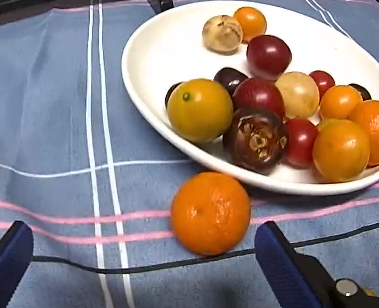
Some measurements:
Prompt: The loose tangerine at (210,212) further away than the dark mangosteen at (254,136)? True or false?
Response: False.

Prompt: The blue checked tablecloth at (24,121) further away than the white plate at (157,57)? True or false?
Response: False.

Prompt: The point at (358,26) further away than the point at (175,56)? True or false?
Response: True.

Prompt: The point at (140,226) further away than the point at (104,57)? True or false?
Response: False.

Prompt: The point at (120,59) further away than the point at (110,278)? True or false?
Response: True.

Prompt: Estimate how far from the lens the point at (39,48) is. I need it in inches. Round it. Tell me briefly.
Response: It's roughly 11 inches from the lens.

